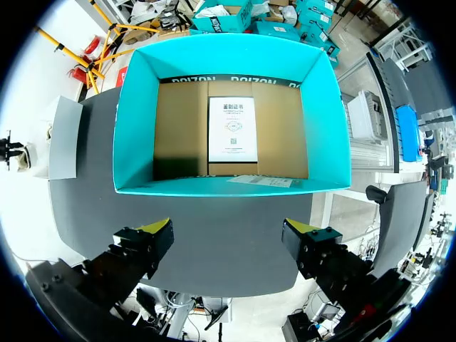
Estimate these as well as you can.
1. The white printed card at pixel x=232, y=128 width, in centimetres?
About 11.2 cm, judging by the image.
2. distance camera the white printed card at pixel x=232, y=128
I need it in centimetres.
It's about 34.8 cm away.
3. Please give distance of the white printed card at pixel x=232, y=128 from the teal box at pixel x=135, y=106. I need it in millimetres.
Straight line: 227 mm.
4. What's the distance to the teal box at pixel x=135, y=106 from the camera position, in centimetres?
It's about 24.0 cm away.
